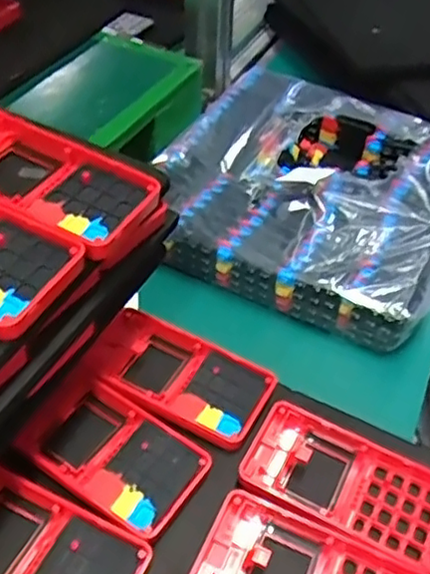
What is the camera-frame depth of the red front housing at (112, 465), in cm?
37.9
